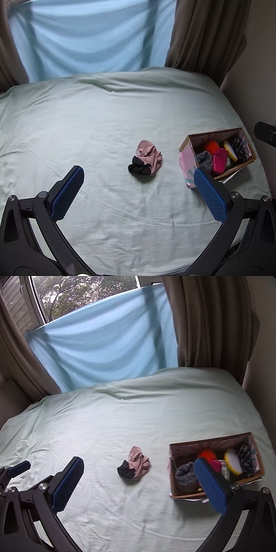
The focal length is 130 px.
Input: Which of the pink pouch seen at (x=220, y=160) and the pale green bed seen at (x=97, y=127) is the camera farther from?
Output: The pale green bed.
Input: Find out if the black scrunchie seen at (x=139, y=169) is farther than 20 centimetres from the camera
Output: Yes.
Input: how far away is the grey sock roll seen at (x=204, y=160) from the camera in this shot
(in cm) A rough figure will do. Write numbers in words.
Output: Forty-one centimetres.
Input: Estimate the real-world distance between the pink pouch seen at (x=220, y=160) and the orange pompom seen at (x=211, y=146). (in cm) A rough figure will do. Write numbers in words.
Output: Seven centimetres.
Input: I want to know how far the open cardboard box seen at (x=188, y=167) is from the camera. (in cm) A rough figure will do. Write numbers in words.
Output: Forty-one centimetres.
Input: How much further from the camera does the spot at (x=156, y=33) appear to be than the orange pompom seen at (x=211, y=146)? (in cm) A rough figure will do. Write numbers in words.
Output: Twenty-four centimetres.
